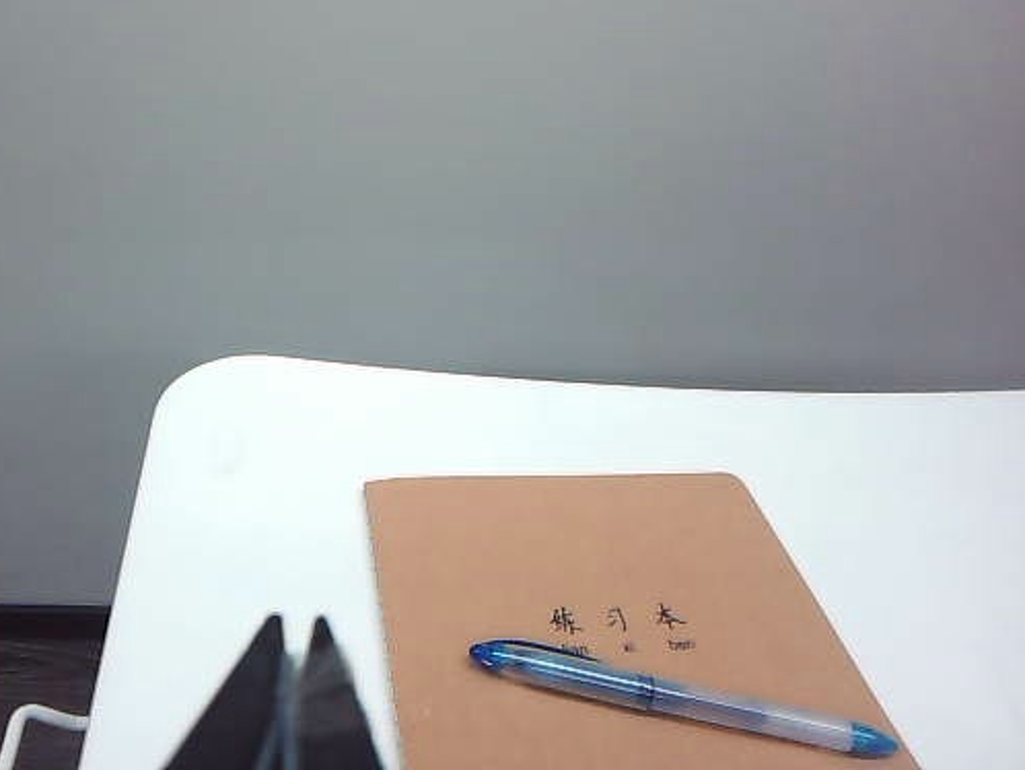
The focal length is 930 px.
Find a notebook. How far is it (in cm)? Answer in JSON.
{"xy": [661, 575], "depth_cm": 39.2}
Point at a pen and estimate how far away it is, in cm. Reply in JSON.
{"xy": [523, 661], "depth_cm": 34.0}
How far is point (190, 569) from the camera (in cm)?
38.0
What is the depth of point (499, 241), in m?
0.849
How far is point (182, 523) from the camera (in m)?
0.400
